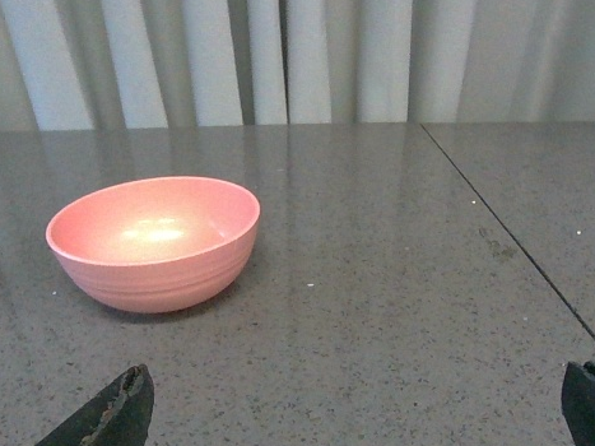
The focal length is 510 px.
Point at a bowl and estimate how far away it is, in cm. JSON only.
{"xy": [153, 244], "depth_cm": 39.1}
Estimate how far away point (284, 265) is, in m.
0.38
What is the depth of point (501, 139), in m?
0.66
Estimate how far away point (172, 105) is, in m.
0.72
